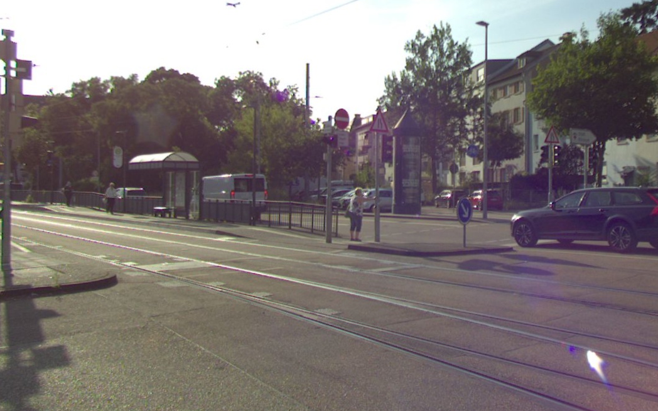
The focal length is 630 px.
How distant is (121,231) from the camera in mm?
23818

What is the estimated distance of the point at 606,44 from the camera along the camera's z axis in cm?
3229

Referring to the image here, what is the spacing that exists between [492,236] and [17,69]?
14290mm

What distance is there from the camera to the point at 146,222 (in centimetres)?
2765

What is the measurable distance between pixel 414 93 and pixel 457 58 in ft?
16.8

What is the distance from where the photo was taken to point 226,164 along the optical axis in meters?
59.2

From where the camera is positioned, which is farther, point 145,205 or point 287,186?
point 287,186

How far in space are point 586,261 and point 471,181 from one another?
55867 millimetres

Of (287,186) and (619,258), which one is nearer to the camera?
(619,258)

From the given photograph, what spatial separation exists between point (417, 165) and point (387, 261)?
771 inches

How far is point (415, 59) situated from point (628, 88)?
99.4 ft

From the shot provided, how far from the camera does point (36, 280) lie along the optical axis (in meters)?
9.67

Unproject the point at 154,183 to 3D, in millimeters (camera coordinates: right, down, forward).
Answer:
(-16575, -2088, 61351)

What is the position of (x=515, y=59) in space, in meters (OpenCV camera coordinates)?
(21.19, -16.10, 69.20)

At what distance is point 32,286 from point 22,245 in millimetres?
9730

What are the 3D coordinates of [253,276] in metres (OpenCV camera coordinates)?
(-1.24, 1.15, 10.69)

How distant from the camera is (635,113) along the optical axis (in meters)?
34.4

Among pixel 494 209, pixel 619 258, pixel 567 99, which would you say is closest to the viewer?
pixel 619 258

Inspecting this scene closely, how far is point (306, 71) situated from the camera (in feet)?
163

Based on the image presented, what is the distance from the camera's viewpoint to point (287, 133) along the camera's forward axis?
2018 inches

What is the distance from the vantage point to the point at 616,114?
33113 millimetres

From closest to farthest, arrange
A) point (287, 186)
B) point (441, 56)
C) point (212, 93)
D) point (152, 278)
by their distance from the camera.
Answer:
point (152, 278) < point (287, 186) < point (441, 56) < point (212, 93)

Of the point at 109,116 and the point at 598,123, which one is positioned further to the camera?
the point at 109,116
